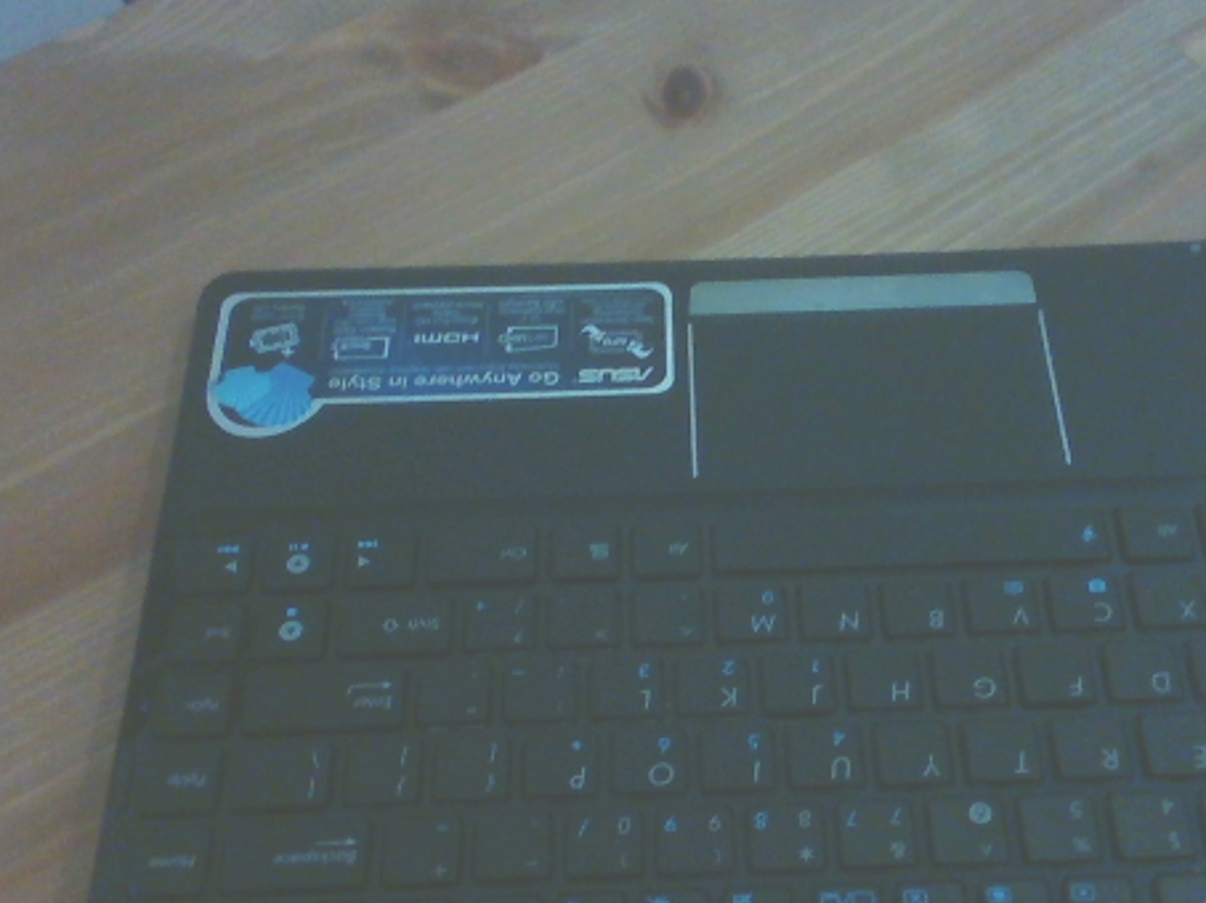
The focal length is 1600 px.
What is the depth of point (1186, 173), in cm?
42.7
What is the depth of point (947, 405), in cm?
36.7
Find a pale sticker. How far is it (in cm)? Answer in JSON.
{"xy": [442, 362], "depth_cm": 37.3}
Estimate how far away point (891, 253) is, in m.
0.391
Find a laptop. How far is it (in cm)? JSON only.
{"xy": [814, 715], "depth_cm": 32.8}
